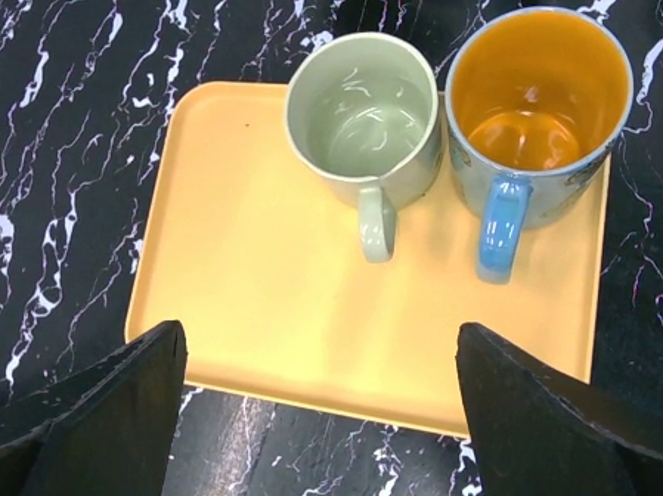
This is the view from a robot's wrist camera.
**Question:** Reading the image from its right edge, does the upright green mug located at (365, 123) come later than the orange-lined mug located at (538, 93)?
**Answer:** yes

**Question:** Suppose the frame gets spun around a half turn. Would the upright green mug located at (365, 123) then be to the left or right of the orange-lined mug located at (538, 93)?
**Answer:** right

